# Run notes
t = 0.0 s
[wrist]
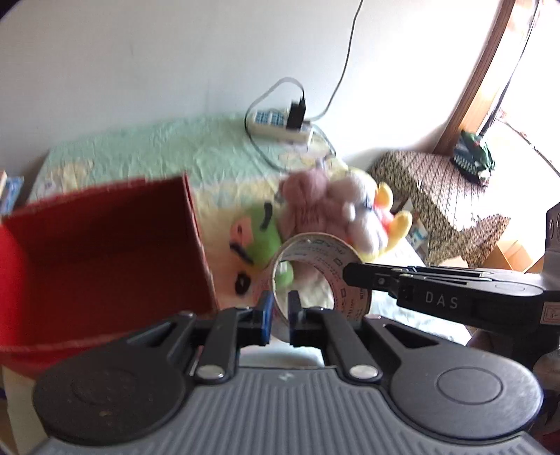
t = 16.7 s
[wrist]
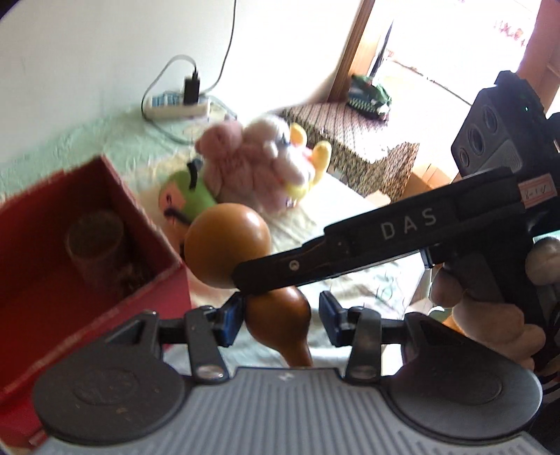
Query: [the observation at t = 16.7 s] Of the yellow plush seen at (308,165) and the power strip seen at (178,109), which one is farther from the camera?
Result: power strip
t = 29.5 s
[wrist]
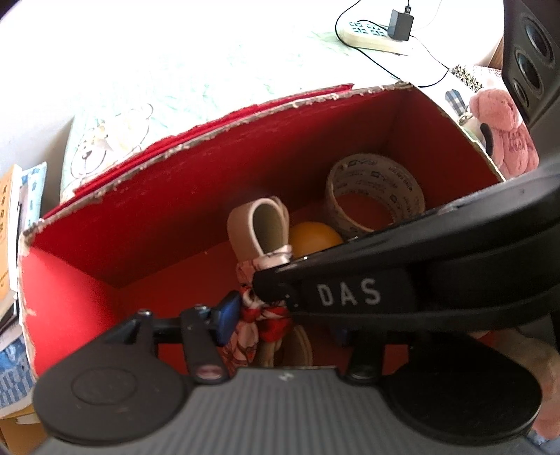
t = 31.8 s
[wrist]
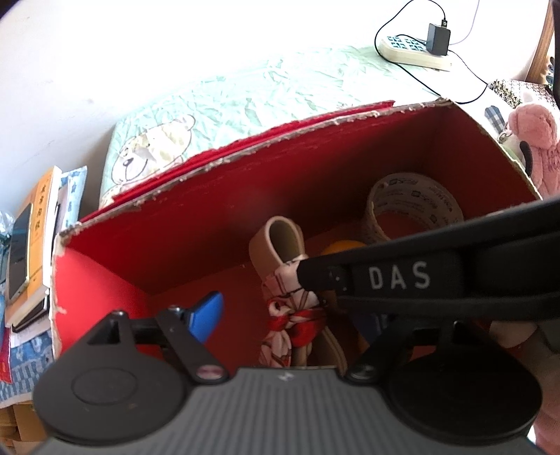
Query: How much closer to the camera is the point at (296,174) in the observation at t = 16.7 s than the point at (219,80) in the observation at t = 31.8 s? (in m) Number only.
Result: 0.070
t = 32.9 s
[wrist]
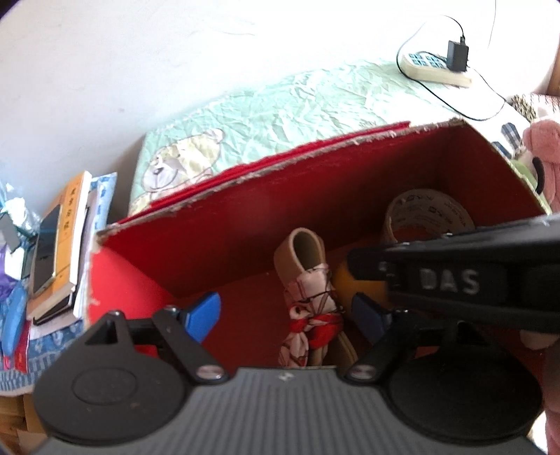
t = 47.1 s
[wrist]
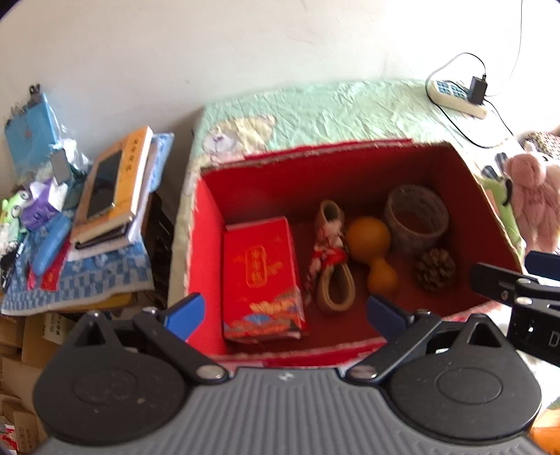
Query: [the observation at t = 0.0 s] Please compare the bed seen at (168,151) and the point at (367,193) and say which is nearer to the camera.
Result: point at (367,193)
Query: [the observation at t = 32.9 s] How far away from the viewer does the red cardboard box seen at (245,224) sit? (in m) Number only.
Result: 0.189
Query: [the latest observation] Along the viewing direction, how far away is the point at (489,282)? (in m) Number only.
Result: 0.112
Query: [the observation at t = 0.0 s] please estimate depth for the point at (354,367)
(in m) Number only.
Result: 0.061
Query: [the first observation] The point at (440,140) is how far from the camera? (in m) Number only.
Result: 1.230
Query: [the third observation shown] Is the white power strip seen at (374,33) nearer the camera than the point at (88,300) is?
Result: no
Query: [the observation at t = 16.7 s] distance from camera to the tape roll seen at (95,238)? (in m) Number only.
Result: 0.289
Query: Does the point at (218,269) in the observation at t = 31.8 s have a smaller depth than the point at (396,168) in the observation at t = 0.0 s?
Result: yes
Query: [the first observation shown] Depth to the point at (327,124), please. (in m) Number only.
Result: 0.868
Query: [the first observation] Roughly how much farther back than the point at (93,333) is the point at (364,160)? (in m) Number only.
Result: 0.844
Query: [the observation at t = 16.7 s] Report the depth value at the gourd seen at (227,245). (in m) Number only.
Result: 0.127
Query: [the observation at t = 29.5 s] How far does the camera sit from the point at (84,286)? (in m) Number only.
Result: 0.155
